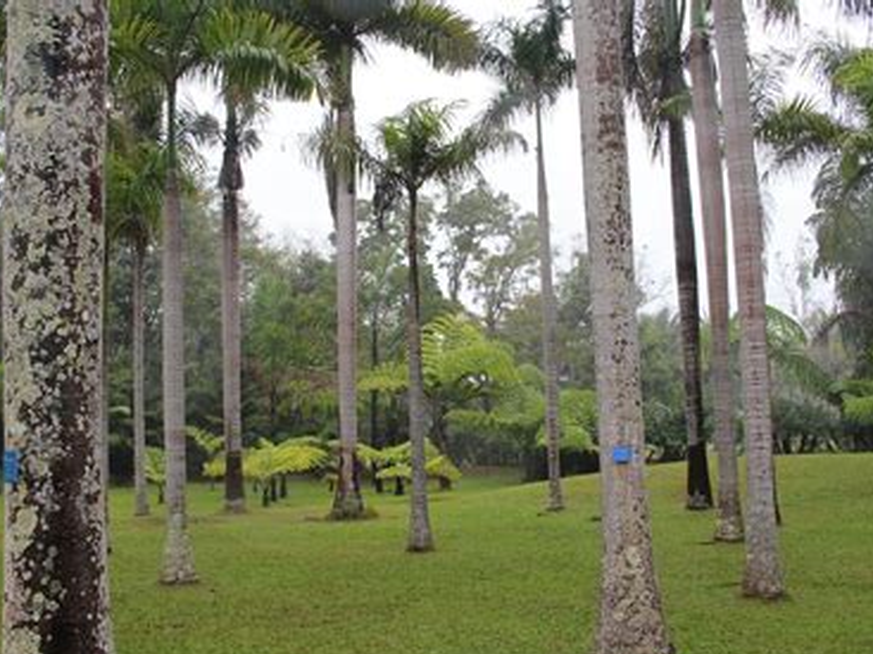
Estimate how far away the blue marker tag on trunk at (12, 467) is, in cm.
307.6
